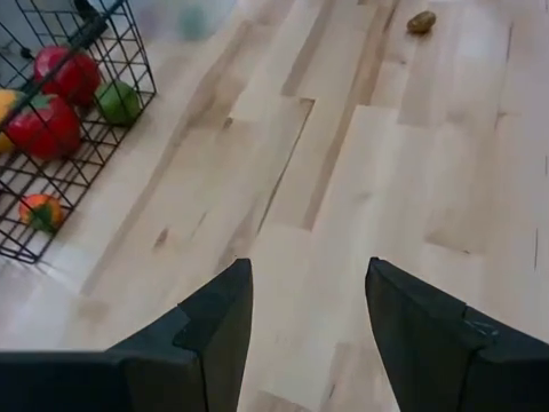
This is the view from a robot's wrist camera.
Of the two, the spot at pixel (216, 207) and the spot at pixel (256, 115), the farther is the spot at pixel (256, 115).
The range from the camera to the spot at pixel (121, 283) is 315 millimetres.
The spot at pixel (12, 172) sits 416 millimetres from the camera.
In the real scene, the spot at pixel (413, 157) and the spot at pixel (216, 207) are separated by 185 millimetres, point to point.
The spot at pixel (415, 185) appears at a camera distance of 319 millimetres.
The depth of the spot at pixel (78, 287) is 320 millimetres.
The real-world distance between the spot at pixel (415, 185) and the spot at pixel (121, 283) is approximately 266 millimetres.
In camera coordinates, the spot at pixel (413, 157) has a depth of 336 millimetres.
